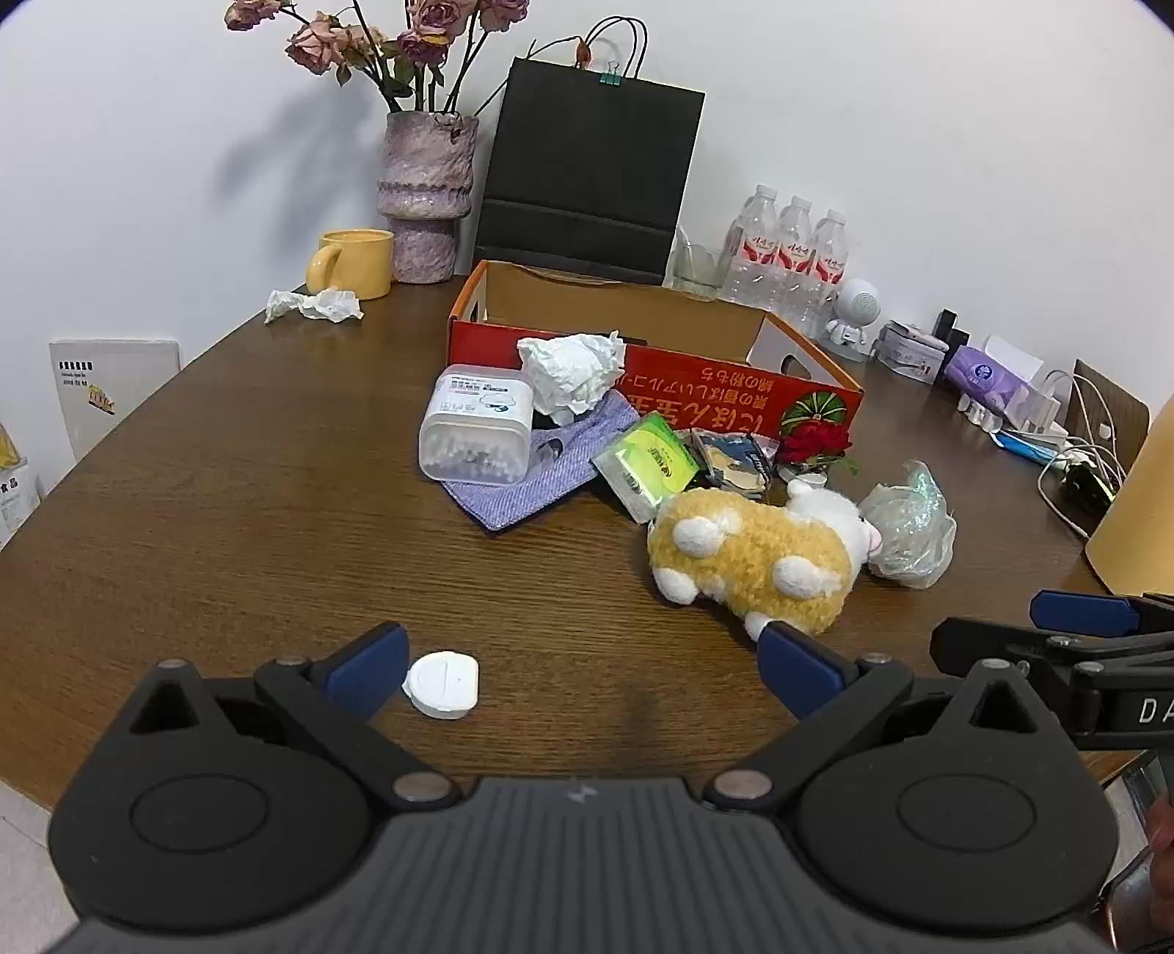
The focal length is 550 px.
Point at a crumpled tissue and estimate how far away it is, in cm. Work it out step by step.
Position in the image: (573, 371)
Edges: (529, 382), (622, 375)
Apparent span = √((622 - 529)² + (382 - 375)²) = 93 px
Real span ≈ 6.1 cm
Distance from the camera = focal length · real span / apparent span = 550 · 6.1 / 93 = 36.1 cm
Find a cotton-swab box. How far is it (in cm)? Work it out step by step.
Position in the image: (478, 426)
Edges: (423, 419), (531, 430)
Apparent span = √((531 - 423)² + (430 - 419)²) = 109 px
Real span ≈ 6.2 cm
Distance from the camera = focal length · real span / apparent span = 550 · 6.2 / 109 = 31.3 cm
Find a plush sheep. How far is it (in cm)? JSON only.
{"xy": [764, 555], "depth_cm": 23.8}
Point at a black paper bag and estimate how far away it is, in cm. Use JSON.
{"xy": [588, 169], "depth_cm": 61.8}
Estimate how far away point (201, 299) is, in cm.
76.0
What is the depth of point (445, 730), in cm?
19.3
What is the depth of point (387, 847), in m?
0.046
